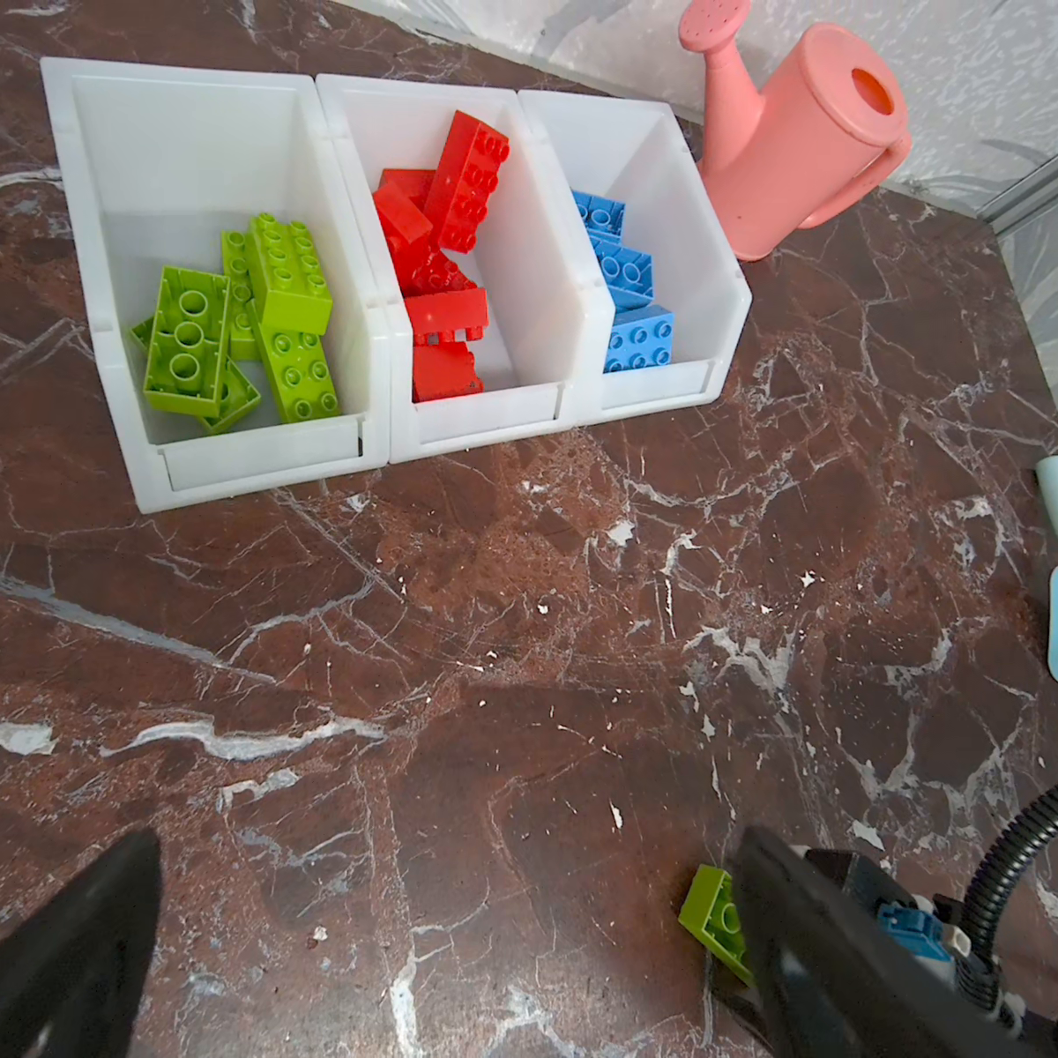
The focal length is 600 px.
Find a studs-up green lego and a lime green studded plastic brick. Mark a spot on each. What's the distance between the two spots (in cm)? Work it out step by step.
Studs-up green lego: pixel (241, 336), depth ≈ 31.1 cm
Lime green studded plastic brick: pixel (294, 299), depth ≈ 28.5 cm
Offset across the image ≈ 3.6 cm
Depth offset = 31.1 − 28.5 = 2.6 cm
Total distance = √(offset across the image² + depth offset²) = √(3.6² + 2.6²) = 4.4 cm
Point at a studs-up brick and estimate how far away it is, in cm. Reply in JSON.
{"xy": [476, 148], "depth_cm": 33.2}
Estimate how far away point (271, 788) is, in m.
0.278
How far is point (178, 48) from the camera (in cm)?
37.4
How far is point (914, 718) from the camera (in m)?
0.426
